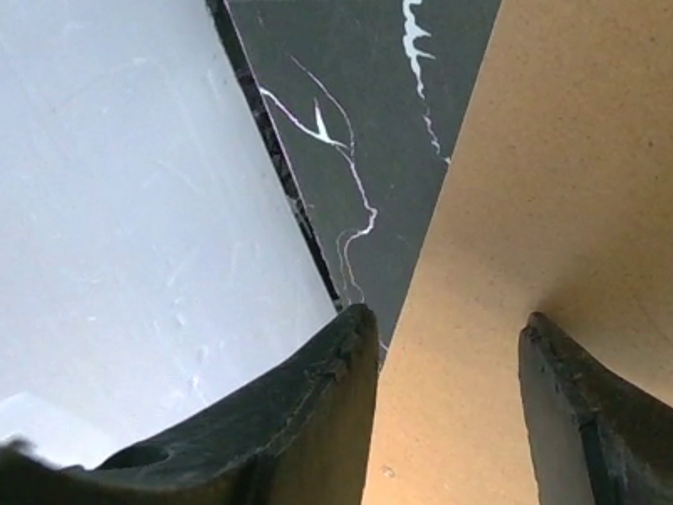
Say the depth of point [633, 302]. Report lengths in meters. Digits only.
0.123
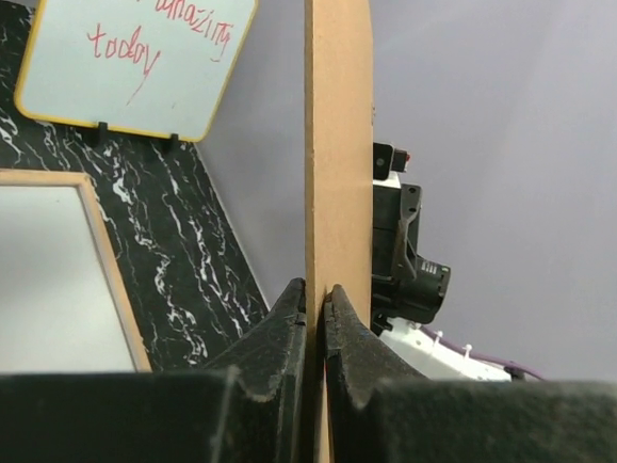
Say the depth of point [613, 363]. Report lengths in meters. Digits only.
0.761
